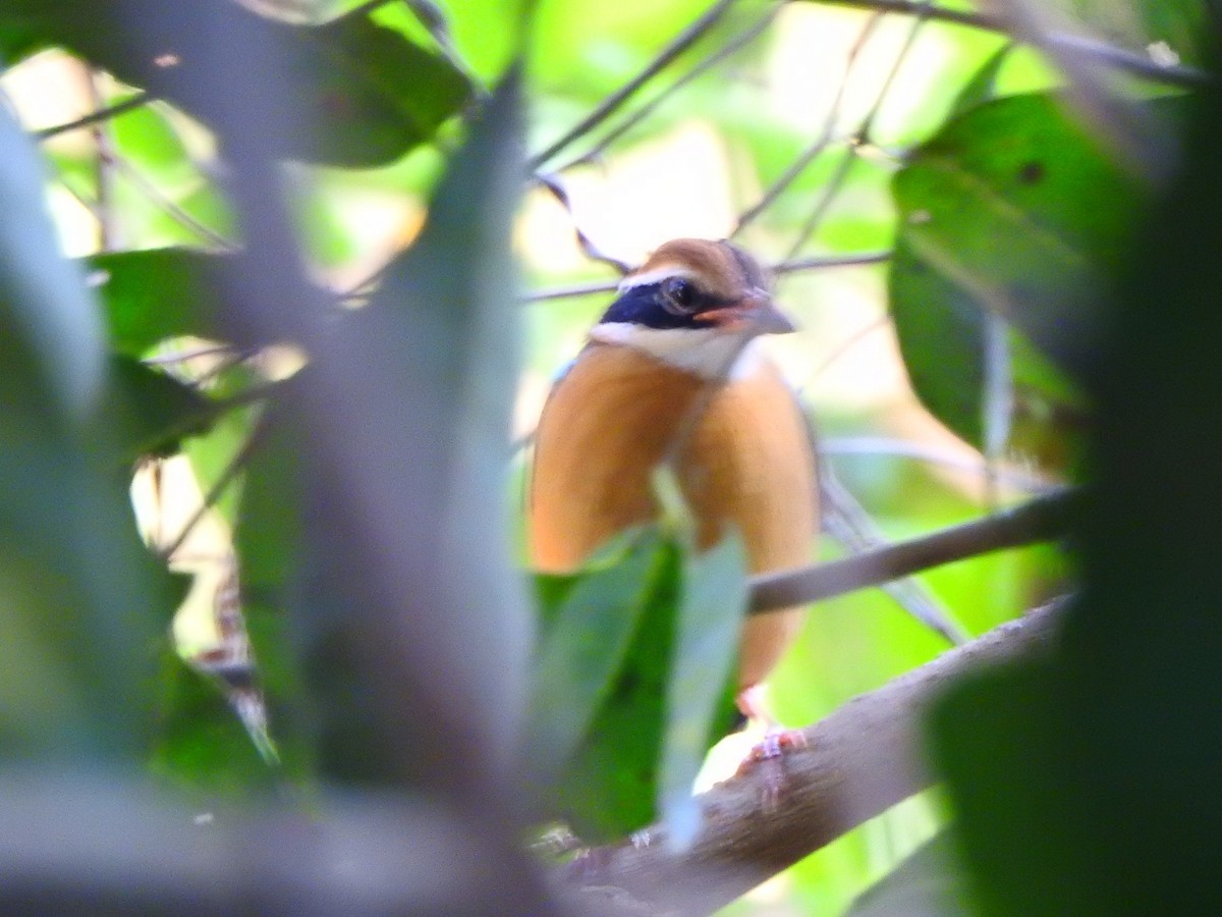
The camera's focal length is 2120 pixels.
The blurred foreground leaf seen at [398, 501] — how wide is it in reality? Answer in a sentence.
The span of the blurred foreground leaf seen at [398, 501] from edge to edge is 3.9 centimetres.

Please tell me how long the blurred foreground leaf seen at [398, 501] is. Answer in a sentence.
Measured end to end, the blurred foreground leaf seen at [398, 501] is approximately 11.0 centimetres.

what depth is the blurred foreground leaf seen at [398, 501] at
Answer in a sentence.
Measured from the camera, the blurred foreground leaf seen at [398, 501] is 30.9 centimetres away.

